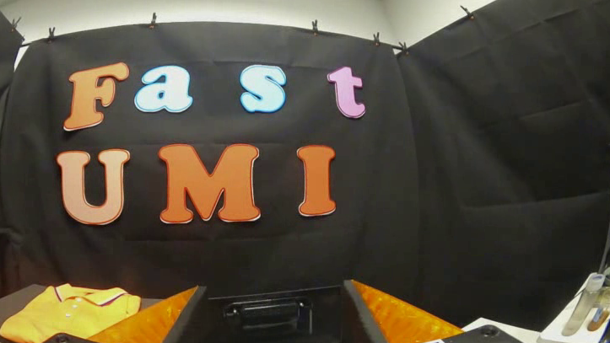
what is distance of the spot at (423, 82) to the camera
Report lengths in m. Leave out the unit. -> 1.31
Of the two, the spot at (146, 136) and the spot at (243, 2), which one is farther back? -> spot at (243, 2)
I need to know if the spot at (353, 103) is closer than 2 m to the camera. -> Yes
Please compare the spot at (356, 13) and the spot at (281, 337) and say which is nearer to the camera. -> spot at (281, 337)
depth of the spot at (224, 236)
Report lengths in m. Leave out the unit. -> 0.94
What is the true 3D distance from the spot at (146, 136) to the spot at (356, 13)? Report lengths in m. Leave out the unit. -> 2.03
